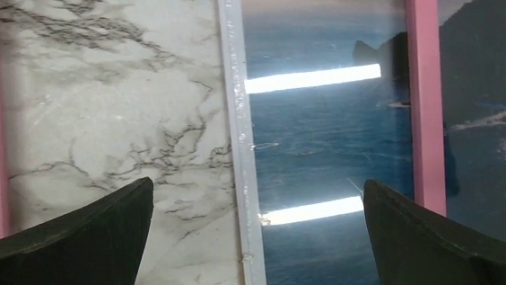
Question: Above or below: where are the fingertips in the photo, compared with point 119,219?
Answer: above

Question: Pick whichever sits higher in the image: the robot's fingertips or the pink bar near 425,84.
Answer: the pink bar near 425,84

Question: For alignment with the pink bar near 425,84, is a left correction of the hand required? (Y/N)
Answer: N

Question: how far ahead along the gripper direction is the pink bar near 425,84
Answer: 14.2 centimeters

